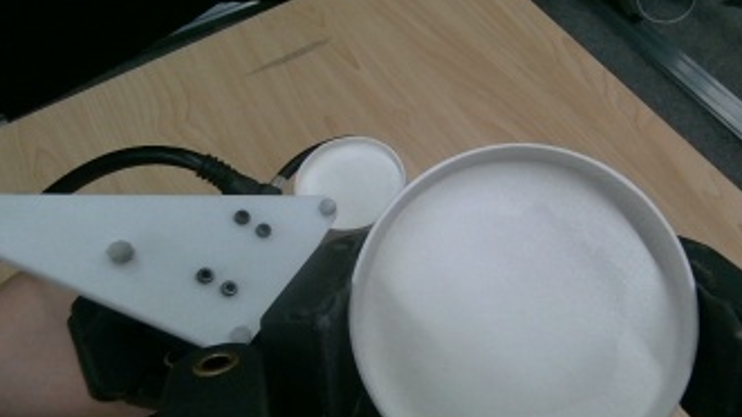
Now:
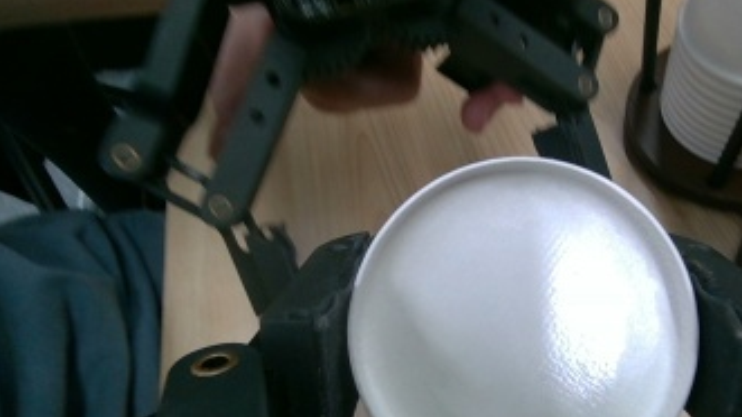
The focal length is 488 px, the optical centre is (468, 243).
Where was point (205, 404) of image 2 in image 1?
on the gripper
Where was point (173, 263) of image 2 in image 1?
out of view
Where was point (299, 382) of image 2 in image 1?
on the gripper
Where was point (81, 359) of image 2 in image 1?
out of view
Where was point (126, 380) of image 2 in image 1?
out of view
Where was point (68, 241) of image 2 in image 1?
out of view
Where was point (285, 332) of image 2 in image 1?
on the gripper
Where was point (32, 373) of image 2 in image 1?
out of view
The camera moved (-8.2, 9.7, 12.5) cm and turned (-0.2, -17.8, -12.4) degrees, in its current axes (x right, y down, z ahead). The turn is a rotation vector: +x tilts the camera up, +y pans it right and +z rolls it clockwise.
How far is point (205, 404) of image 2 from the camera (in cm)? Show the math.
Same point in image 1: it moves with the camera, so can't triangulate
Depth by eye ~ 6.0 cm
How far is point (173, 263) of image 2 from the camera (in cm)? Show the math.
Same point in image 1: out of view, so can't triangulate
Depth by eye ~ 27.1 cm
